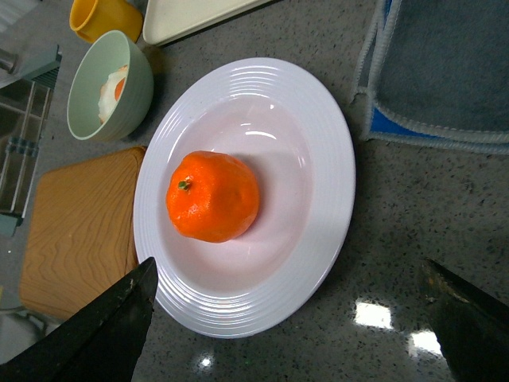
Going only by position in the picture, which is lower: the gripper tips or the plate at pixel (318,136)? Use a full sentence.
The gripper tips are lower in the picture.
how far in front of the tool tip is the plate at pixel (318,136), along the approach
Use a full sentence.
The forward offset of the plate at pixel (318,136) from the gripper's fingertips along the gripper's pointing direction is 12.7 centimeters.
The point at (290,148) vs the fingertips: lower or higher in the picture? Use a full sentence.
In the picture, the point at (290,148) appears higher than the fingertips.
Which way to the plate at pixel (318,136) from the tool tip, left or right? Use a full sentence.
To bring the tool in line with the plate at pixel (318,136), nudge it right.
